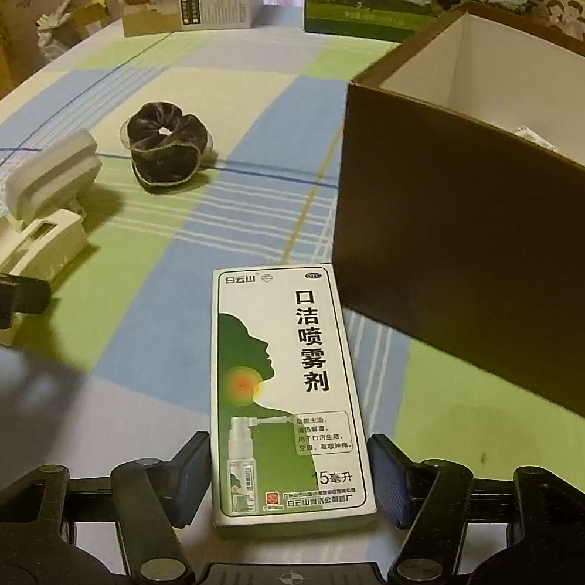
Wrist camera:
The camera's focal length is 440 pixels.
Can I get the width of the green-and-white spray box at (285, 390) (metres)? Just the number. 0.049
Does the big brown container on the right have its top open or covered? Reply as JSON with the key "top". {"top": "open"}
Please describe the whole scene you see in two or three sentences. A white and green box with Chinese writing lies between the gripper's jaws on a checked cloth in blue, green and cream. A large brown box stands to the right, with a dark scrunchie and some pale plastic items to the left. More boxes are partly visible at the far edge of the table.
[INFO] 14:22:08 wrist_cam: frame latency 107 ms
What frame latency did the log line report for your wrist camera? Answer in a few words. 107 ms
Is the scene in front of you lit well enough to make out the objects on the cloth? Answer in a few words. Yes, it's lit well enough.
